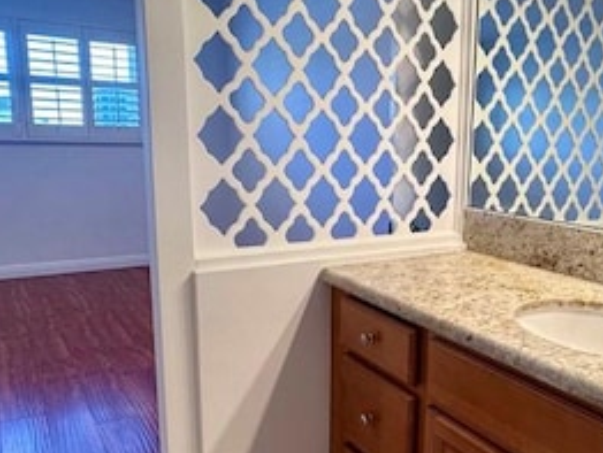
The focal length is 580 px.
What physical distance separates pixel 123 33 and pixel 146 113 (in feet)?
14.5

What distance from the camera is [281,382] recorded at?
5.35 feet

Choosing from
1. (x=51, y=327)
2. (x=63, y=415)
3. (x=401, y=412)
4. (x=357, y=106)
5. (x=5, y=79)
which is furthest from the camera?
(x=5, y=79)

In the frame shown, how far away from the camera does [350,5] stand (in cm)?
159

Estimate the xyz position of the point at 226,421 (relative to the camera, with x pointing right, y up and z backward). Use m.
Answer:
(-0.17, -0.52, -1.59)

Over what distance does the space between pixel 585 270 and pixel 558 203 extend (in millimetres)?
244

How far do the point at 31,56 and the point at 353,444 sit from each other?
4.73 metres

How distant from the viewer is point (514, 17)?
1.65 meters

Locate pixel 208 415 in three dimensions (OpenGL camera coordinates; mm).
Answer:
(-215, -490, -1561)

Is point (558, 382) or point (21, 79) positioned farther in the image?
point (21, 79)

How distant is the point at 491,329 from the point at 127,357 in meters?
2.75

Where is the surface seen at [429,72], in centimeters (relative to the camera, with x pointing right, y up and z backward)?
(40, 46, -171)

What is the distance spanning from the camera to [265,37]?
5.07ft

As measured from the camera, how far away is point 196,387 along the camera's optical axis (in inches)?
60.8

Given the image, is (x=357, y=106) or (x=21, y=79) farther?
(x=21, y=79)

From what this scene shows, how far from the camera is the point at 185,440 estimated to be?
157 cm

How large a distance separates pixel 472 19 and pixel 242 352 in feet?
3.90

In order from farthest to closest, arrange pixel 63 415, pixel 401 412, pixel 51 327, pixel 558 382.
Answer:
pixel 51 327
pixel 63 415
pixel 401 412
pixel 558 382

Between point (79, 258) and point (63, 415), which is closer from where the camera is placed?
point (63, 415)

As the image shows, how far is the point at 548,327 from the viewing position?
1.24 meters

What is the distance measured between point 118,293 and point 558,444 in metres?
4.28

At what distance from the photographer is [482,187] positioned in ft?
5.79

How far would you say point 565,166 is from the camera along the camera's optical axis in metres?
1.56
